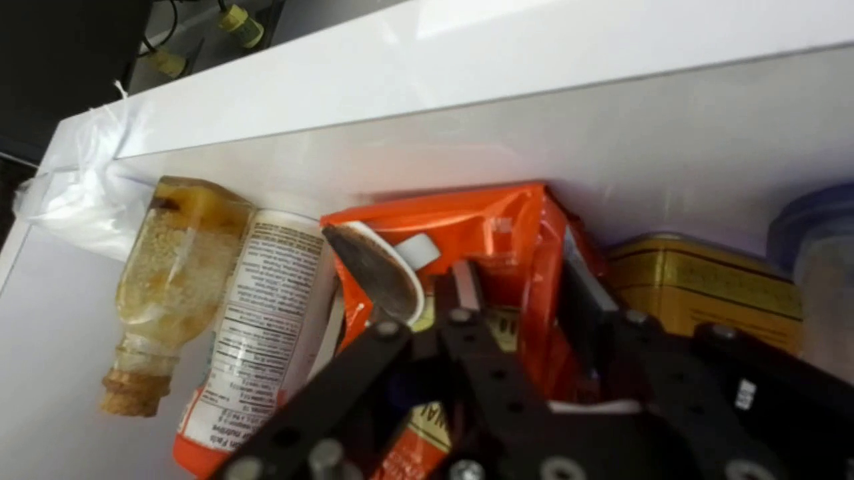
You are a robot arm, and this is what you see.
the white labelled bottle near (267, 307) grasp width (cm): 5
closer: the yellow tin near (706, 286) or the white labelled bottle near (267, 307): yellow tin
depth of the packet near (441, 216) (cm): 17
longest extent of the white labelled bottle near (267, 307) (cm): 13
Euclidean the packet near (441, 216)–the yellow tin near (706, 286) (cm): 9
